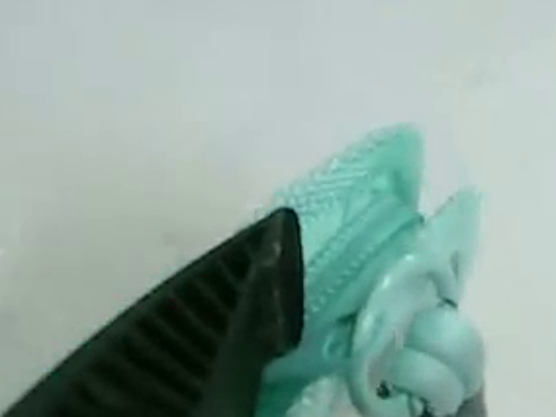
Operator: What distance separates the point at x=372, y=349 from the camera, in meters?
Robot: Looks like 0.127 meters.
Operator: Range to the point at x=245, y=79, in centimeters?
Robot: It's 32.6 centimeters away.
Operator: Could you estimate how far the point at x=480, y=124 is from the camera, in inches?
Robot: About 11.9 inches.
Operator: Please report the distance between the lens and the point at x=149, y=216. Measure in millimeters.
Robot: The camera is 316 millimeters from the point at x=149, y=216.
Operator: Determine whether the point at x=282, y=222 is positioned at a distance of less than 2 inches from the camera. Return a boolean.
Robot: false
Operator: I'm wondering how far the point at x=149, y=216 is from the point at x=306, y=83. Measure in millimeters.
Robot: Close to 73 millimeters.
